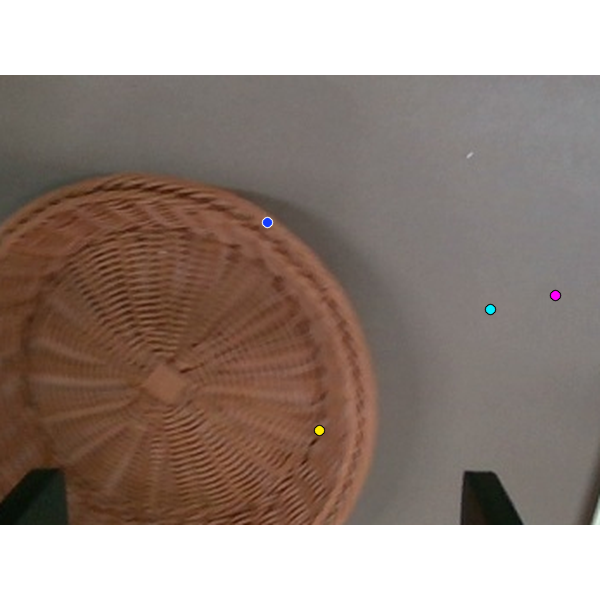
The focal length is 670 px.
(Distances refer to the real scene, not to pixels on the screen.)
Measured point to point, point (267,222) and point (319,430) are 0.154m apart.
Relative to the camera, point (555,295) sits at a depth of 0.436m.
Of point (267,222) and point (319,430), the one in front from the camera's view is point (267,222).
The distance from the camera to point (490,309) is 0.445m.
